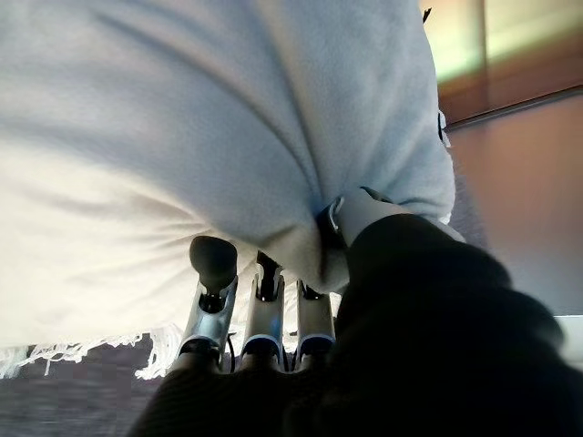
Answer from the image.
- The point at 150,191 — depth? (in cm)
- 9.2 centimeters, roughly.
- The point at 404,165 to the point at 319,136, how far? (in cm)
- Best guess: 3.7 centimeters.
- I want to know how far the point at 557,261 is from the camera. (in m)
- 0.731 meters or so.
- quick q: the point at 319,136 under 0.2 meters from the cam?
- Yes
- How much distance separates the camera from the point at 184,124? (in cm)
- 8.5 centimeters, roughly.
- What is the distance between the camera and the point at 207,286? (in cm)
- 9.9 centimeters.
